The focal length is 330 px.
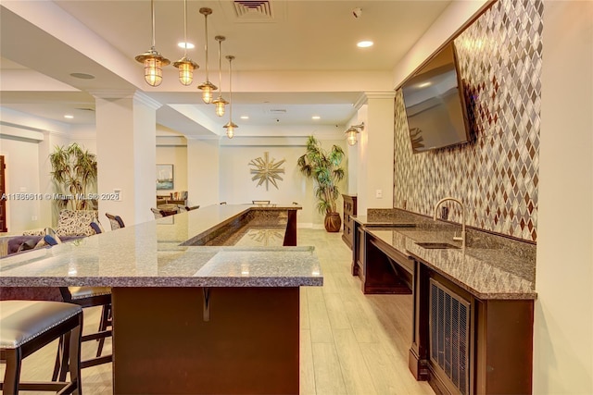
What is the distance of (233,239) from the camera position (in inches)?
123

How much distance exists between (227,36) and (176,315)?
298 centimetres

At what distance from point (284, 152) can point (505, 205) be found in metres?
7.86

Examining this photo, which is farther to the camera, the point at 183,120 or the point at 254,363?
the point at 183,120

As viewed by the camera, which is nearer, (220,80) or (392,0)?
(392,0)

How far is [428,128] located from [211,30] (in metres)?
2.35

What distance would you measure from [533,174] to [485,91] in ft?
2.74

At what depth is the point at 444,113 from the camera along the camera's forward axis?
9.20 feet

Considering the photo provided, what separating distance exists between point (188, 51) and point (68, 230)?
10.9 feet

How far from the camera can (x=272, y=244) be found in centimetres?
271

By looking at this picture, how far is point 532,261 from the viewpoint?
72.5 inches

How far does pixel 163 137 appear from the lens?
9.59 meters

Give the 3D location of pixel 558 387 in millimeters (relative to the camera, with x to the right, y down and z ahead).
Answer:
(1051, 763, 1328)

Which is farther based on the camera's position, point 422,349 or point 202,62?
point 202,62

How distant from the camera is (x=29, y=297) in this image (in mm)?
2713

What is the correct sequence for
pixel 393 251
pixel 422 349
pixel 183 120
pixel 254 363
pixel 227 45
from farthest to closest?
pixel 183 120 → pixel 227 45 → pixel 393 251 → pixel 422 349 → pixel 254 363

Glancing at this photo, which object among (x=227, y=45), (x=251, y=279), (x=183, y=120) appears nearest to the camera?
(x=251, y=279)

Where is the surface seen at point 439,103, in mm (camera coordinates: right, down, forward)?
(1235, -816, 2854)

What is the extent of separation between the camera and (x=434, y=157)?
3340 millimetres

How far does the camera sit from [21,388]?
4.96 feet

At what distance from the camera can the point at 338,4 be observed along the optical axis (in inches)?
112

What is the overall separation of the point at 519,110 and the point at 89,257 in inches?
97.2

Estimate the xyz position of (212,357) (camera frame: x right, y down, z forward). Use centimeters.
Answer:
(-37, 70, 145)
